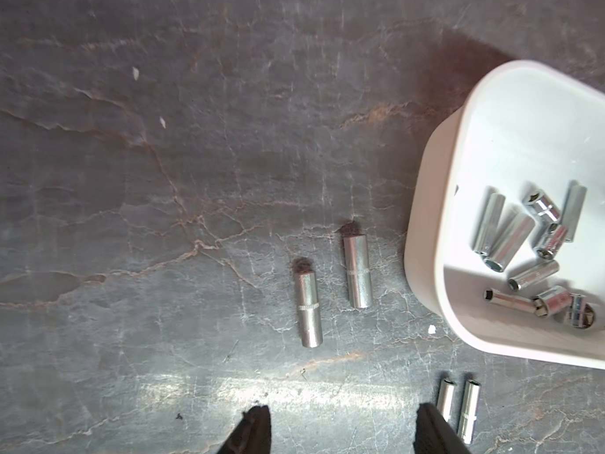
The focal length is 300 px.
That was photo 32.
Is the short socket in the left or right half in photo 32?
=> Right.
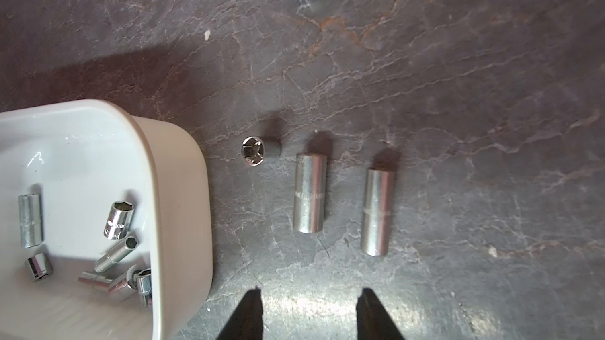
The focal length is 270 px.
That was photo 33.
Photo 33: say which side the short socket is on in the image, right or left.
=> Left.
